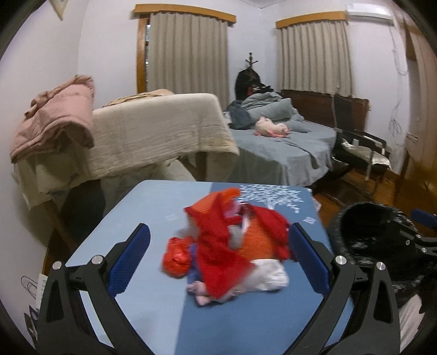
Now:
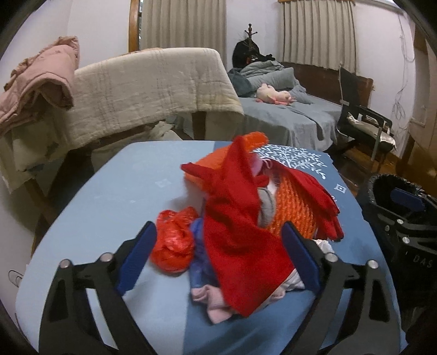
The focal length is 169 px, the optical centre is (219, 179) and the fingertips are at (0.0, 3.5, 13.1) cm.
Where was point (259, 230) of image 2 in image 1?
[228, 251]
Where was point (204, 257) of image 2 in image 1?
[196, 266]
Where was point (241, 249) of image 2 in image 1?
[217, 262]
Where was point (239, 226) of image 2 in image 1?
[217, 249]
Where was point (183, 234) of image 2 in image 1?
[185, 252]
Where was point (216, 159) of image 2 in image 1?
[205, 205]
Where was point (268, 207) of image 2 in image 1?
[236, 237]
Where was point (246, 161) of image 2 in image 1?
[221, 209]
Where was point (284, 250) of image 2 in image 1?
[244, 263]
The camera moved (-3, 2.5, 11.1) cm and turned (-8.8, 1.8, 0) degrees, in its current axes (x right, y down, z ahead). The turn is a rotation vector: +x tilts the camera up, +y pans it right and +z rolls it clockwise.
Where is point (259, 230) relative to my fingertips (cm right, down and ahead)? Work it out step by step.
Same point in image 1: (228, 251)
Lens distortion: small
With the camera's turn undone = (228, 251) rotated by (8.8, -1.8, 0) degrees = (222, 222)
Shift in x = 222 - 259 = -37 px
Pixels from centre = 222 - 219 = 3 px
Depth = (focal length * move right - pixels from centre * move ahead) / shift = (169 * (-3) - 3 * 11.1) / (-37) = (-507 - 33.3) / (-37) = -540.3 / (-37) = 14.6 cm
Right of the camera: about 3.6 cm
Down from the camera: about 4.7 cm
From the fingertips = (right, down, depth) - fingertips = (3.6, 4.7, 14.6) - (0.0, 3.5, 13.1) = (3.6, 1.2, 1.5) cm
Between the fingers? maybe
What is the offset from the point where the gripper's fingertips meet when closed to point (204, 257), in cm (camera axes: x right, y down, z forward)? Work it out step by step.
Same point in image 1: (196, 266)
Lens distortion: too large to triangulate
Depth by eye: about 14.6 cm
Right of the camera: about -1.5 cm
Down from the camera: about 7.3 cm
From the fingertips = (right, down, depth) - fingertips = (-1.5, 7.3, 14.6) - (0.0, 3.5, 13.1) = (-1.5, 3.8, 1.5) cm
Between the fingers? no
